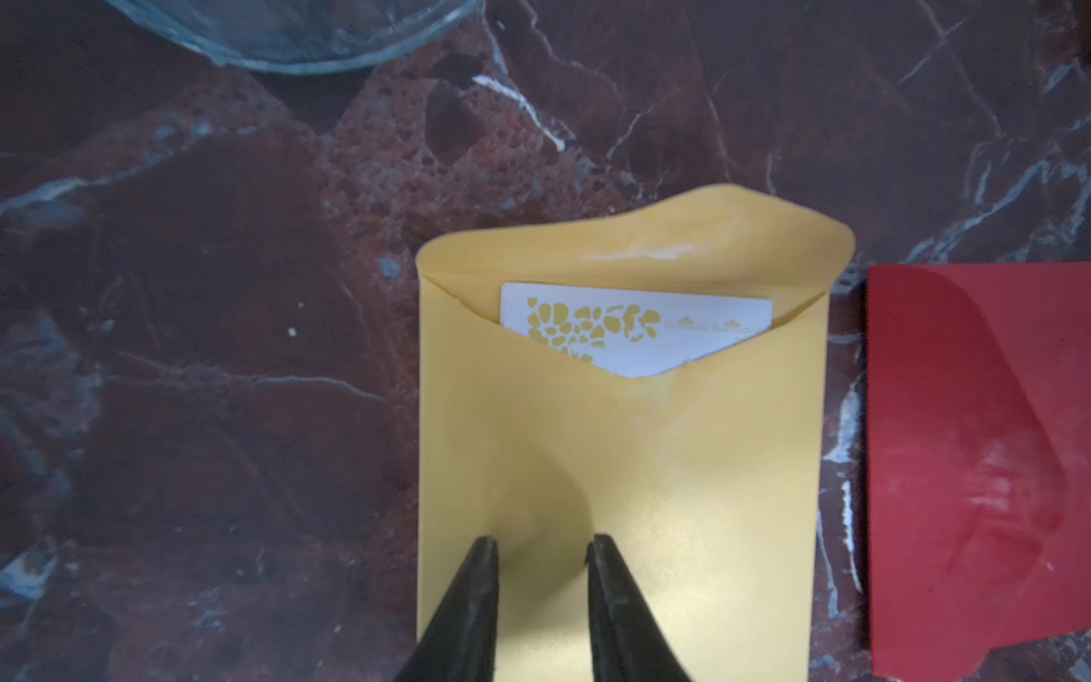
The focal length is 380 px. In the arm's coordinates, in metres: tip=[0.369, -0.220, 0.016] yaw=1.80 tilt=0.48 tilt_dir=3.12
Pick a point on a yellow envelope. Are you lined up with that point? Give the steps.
Yellow envelope: at (620, 473)
Where the gripper would land: (541, 548)
Gap right in the image ≈ 0.021 m
Gap up in the image ≈ 0.018 m
Image right, in the arm's axes = (cos(yaw), sin(yaw)) = (cos(1.80), sin(1.80)) = (-0.227, 0.974)
Image up, in the arm's axes = (-sin(yaw), cos(yaw)) = (-0.974, -0.227)
Move = gap right × image right + gap up × image up = 0.021 × (-0.227, 0.974) + 0.018 × (-0.974, -0.227) = (-0.022, 0.016) m
Goal = tip + move = (0.369, -0.220) + (-0.022, 0.016) = (0.347, -0.204) m
Length of the move = √((-0.022)² + 0.016²) = 0.027 m
Lined up (within 0.02 m)? 0.027 ≥ 0.02, so no
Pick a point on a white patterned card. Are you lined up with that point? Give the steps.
White patterned card: at (637, 331)
Where the gripper would land: (541, 548)
Gap right in the image ≈ 0.025 m
Gap up in the image ≈ 0.053 m
Image right, in the arm's axes = (cos(yaw), sin(yaw)) = (cos(1.80), sin(1.80)) = (-0.227, 0.974)
Image up, in the arm's axes = (-sin(yaw), cos(yaw)) = (-0.974, -0.227)
Move = gap right × image right + gap up × image up = 0.025 × (-0.227, 0.974) + 0.053 × (-0.974, -0.227) = (-0.057, 0.012) m
Goal = tip + move = (0.369, -0.220) + (-0.057, 0.012) = (0.312, -0.208) m
Length of the move = √((-0.057)² + 0.012²) = 0.058 m
Lined up (within 0.02 m)? 0.058 ≥ 0.02, so no
